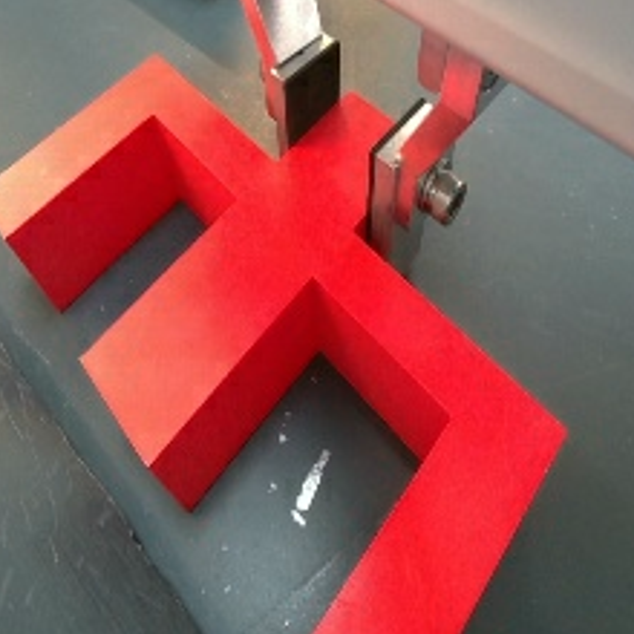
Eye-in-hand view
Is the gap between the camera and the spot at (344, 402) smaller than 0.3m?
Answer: Yes.
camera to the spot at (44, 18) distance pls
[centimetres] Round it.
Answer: 23cm.
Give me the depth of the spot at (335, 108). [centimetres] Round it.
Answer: 15cm.
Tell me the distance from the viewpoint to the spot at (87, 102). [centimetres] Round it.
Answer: 20cm.
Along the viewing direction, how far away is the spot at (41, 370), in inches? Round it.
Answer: 6in.
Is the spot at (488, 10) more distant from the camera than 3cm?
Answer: Yes.
